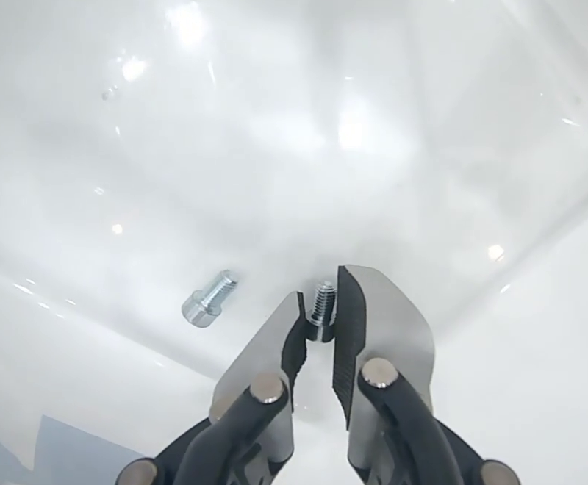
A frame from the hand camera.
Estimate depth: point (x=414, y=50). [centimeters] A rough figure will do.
Depth: 12 cm.
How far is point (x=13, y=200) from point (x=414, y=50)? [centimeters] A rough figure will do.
Roughly 15 cm in a straight line.
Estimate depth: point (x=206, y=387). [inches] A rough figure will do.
7 in, roughly.
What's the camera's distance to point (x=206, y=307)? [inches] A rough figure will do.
Point (x=206, y=307) sits about 6 in away.
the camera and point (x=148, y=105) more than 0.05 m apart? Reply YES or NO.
YES
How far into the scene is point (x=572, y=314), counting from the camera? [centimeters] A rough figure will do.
14 cm.
